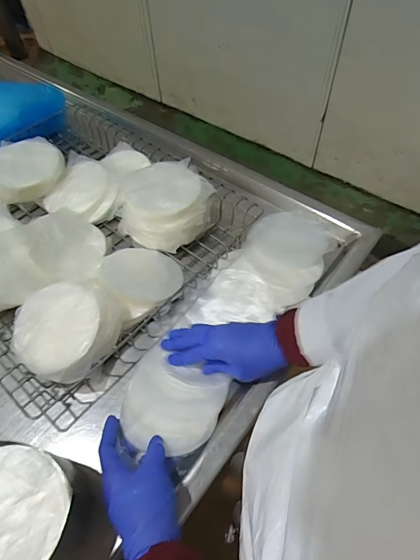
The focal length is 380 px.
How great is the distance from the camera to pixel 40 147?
73.1 cm

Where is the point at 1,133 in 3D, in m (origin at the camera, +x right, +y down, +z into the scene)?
(-0.412, -0.290, 0.752)

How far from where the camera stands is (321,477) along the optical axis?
6.69 inches

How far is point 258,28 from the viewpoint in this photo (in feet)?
4.28

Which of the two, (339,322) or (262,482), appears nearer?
(262,482)

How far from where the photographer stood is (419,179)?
1.40 m

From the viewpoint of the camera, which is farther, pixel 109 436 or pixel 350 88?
pixel 350 88

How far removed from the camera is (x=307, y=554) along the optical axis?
0.15 m

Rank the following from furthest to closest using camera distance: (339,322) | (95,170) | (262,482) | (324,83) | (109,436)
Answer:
(324,83)
(95,170)
(109,436)
(339,322)
(262,482)

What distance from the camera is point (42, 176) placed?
2.248 feet

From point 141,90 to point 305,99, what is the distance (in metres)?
1.36

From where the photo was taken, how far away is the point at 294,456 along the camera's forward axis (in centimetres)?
21.9

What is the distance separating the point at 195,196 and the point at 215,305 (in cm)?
17.6

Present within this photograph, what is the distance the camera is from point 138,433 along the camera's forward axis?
453mm

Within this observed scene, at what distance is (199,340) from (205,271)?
139 mm

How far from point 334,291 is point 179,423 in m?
0.24

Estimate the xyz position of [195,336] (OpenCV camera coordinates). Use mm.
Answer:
(-20, 78, 526)

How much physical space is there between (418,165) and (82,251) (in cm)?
127.0

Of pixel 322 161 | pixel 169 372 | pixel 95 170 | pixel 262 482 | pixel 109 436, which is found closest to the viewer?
pixel 262 482

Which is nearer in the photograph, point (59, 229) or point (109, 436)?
point (109, 436)

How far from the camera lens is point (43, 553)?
34.1 cm

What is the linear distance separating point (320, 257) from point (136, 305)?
29.9 cm

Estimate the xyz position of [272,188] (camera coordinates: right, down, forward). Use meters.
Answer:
(0.115, -0.169, 0.707)
